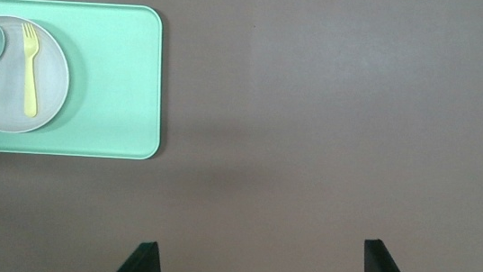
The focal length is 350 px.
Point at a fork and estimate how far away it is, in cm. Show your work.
Pixel: (31, 68)
Opposite edges: (30, 23), (32, 117)
Size in pixels = √((32 − 30)² + (117 − 23)²) = 94 px
Actual size ≈ 16.2 cm
Depth = focal length × actual size / size in pixels = 350 × 16.2 / 94 = 60.3 cm
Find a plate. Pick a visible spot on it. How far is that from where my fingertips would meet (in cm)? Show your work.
Where the fingertips would meet: pixel (262, 246), depth ≈ 16.4 cm
Plate: pixel (49, 86), depth ≈ 60.6 cm
Ahead = object depth − fingertip depth = 60.6 − 16.4 = 44.2 cm
Right of the fingertips ≈ -40.3 cm
Down from the fingertips ≈ -11.7 cm
Straight-line distance = √(ahead² + right² + down²) = √(44.2² + (-40.3)² + (-11.7)²) = 60.9 cm
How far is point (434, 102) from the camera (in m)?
0.613
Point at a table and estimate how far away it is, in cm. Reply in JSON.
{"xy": [258, 271], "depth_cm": 64.3}
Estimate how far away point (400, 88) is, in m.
0.611
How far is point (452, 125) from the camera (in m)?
0.617
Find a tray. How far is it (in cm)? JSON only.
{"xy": [113, 82], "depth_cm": 60.8}
